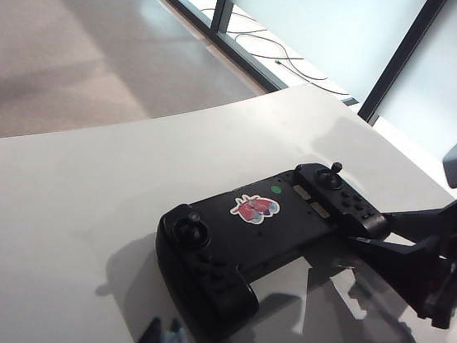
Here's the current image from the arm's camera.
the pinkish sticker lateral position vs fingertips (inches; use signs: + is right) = +2.3
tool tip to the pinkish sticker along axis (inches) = 9.0
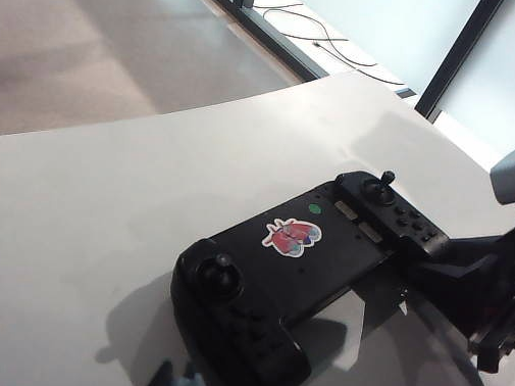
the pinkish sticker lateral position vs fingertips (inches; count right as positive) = +2.3
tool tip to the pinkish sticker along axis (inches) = 8.6
